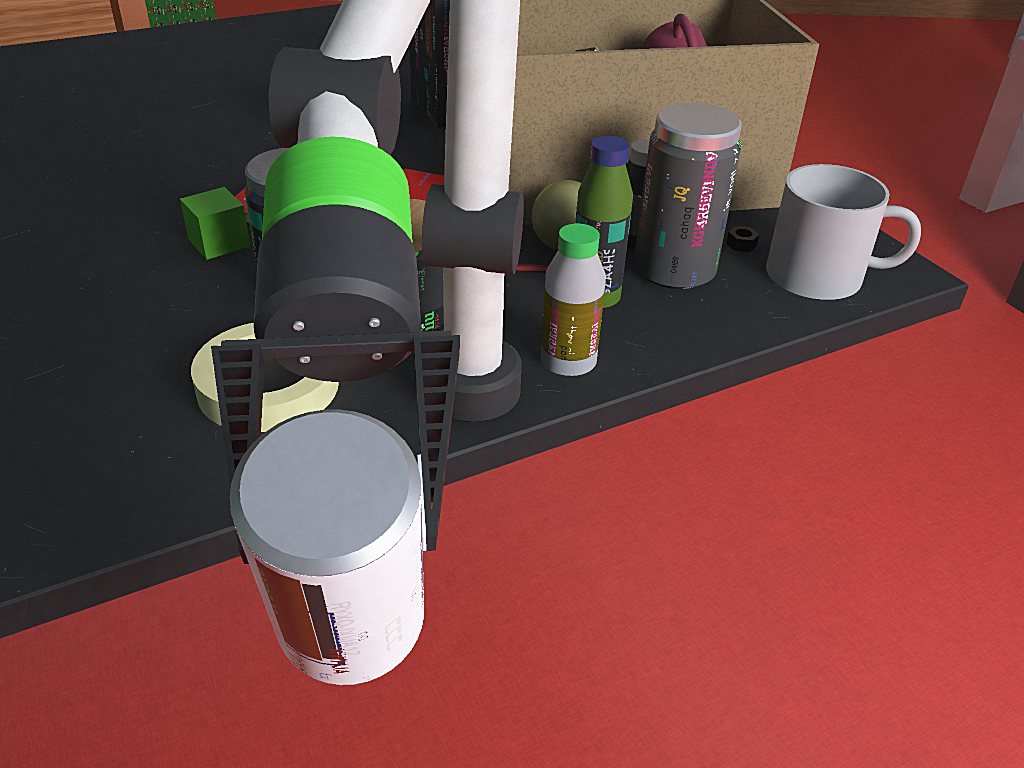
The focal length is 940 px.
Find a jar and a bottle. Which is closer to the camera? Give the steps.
Jar: at (687, 194), depth ≈ 79.2 cm
Bottle: at (573, 303), depth ≈ 71.1 cm
Comparison: 71.1 < 79.2
Answer: bottle
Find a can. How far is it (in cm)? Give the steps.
Location: (334, 542)
Edge pixels: (244, 549), (422, 545)
Span in pixels = √((422 − 244)² + (549 − 545)²) = 178 px
Physical span ≈ 6.4 cm
Depth = focal length × physical span ÷ span in pixels = 940 × 6.4 ÷ 178 = 33.8 cm
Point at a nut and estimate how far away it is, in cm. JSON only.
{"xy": [742, 239], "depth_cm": 90.5}
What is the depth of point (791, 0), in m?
3.739
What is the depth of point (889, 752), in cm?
128.7
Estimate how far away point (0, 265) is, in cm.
85.5
